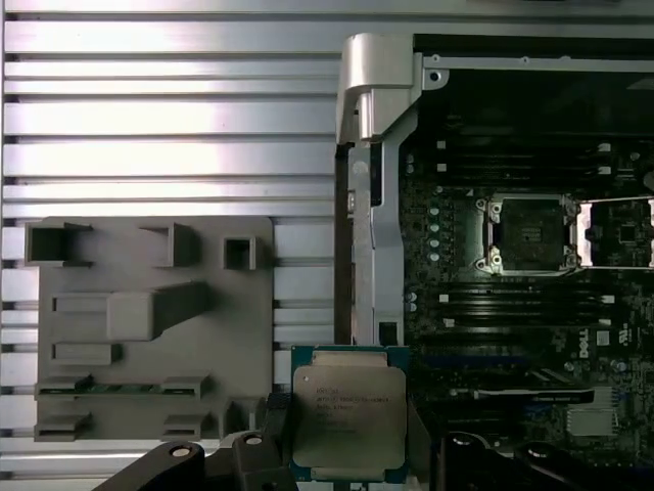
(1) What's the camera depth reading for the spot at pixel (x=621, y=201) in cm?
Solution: The image puts the spot at pixel (x=621, y=201) at a depth of 37.3 cm.
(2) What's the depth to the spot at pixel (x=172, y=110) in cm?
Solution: The estimated depth of the spot at pixel (x=172, y=110) from the camera is 39.1 cm.
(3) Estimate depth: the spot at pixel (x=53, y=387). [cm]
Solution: Along the camera's viewing axis, the spot at pixel (x=53, y=387) is 35.2 cm out.
